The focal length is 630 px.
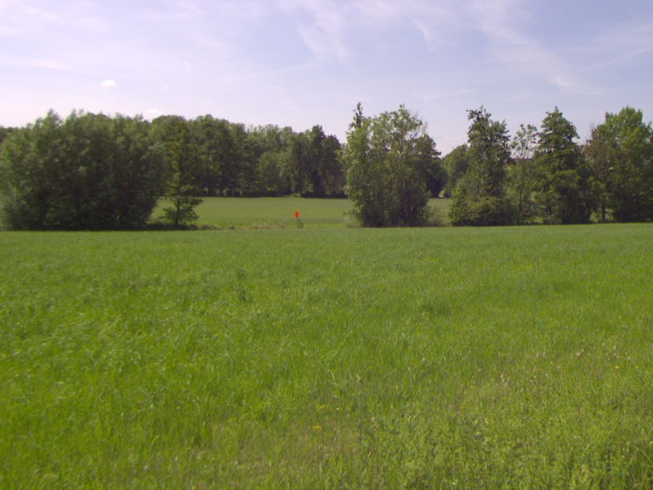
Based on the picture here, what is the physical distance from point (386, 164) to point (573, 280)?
5637 cm

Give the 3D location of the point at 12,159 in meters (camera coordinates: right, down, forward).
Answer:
(-26.96, -7.18, 57.11)

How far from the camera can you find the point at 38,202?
190 feet

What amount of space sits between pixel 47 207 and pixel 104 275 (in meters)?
50.6

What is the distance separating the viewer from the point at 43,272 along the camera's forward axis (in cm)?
1454

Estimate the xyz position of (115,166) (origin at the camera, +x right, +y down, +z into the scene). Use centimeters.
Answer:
(-1918, -701, 5953)

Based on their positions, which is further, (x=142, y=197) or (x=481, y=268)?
(x=142, y=197)

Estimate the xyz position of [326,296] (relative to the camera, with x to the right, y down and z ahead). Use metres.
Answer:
(0.02, 0.77, 9.92)

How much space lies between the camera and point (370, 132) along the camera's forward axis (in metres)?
70.2

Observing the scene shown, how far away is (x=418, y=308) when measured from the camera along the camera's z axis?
8.94 meters

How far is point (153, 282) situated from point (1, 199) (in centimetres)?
5298

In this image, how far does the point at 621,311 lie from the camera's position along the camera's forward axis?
8.98m

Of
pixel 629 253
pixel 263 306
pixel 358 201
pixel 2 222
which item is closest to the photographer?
pixel 263 306

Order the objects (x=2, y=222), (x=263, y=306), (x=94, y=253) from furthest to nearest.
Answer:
(x=2, y=222)
(x=94, y=253)
(x=263, y=306)

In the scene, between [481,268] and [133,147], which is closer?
[481,268]

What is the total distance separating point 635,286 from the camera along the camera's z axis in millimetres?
11473

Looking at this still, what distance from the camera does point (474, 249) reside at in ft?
67.7

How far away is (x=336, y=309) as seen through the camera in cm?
905

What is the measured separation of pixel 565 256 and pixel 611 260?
1.43 metres

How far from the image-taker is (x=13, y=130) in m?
57.2

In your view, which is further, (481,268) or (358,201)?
(358,201)

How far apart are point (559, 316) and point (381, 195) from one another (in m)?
58.9

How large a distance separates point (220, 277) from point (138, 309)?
3.96m
